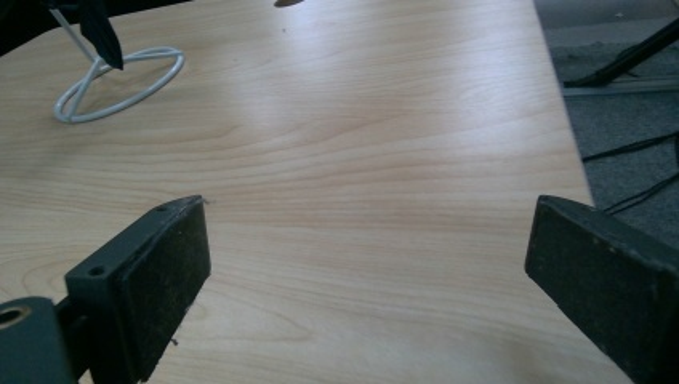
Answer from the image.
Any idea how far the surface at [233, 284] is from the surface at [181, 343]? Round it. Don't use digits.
three centimetres

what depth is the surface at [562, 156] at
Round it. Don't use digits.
sixteen centimetres

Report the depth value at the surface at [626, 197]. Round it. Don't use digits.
ninety-one centimetres

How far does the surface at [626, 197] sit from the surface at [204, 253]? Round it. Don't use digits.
one hundred fourteen centimetres

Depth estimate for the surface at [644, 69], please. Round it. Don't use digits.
one hundred twenty centimetres

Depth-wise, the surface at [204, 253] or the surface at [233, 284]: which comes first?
the surface at [204, 253]

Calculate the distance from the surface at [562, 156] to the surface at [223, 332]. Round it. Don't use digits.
seventeen centimetres

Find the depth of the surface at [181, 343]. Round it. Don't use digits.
fourteen centimetres

